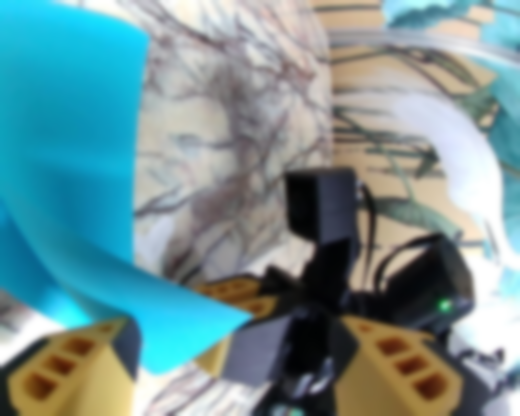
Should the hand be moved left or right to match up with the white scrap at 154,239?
Looks like left.
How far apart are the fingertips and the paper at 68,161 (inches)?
I estimate 3.7 inches.
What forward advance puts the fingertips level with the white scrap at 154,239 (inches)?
The white scrap at 154,239: 2.6 inches.
